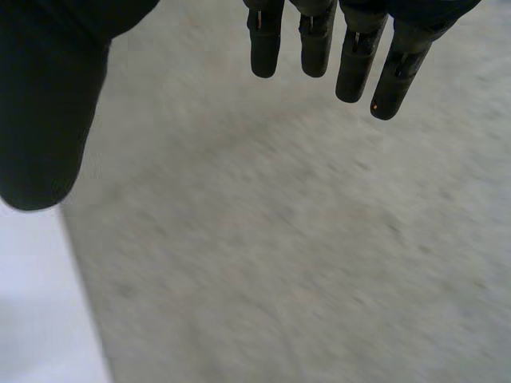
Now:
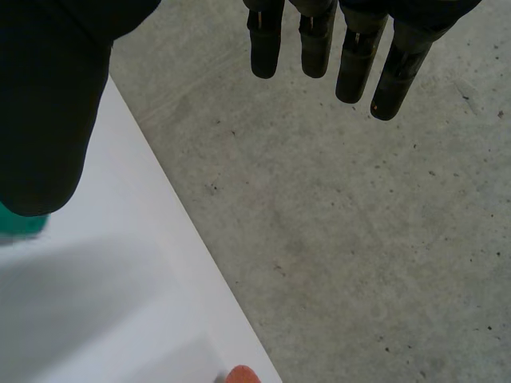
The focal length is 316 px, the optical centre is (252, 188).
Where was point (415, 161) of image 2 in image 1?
[344, 287]
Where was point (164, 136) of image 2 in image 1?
[85, 223]
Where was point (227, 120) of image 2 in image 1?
[156, 215]
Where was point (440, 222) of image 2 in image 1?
[365, 357]
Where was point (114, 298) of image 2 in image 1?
out of view
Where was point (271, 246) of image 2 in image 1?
[181, 366]
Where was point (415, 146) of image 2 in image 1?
[345, 270]
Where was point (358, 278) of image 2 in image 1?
out of view
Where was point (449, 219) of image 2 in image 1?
[375, 355]
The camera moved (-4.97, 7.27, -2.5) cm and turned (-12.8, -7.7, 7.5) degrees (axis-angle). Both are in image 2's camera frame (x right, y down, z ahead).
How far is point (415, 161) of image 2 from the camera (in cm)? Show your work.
Match in image 1: (344, 287)
Lens distortion: small
Without the rotation = (344, 287) rotated by (12.8, 7.7, -7.5) degrees = (395, 201)
Shift in y = 201 - 161 = 40 px
Pixels from centre = 201 - 188 = 13 px
Depth = (focal length * move down - pixels from centre * move ahead) / shift = (316 * 7.27 - 13 * (-2.5)) / 40 = (2297.32 - (-32.5)) / 40 = 2329.82 / 40 = 58.2 cm
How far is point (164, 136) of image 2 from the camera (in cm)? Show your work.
Match in image 1: (85, 223)
Lens distortion: small
Without the rotation = (85, 223) rotated by (12.8, 7.7, -7.5) degrees = (138, 170)
Shift in y = 170 - 136 = 34 px
Pixels from centre = 170 - 188 = -18 px
Depth = (focal length * move down - pixels from centre * move ahead) / shift = (316 * 7.27 - (-18) * (-2.5)) / 34 = (2297.32 - 45) / 34 = 2252.32 / 34 = 66.2 cm
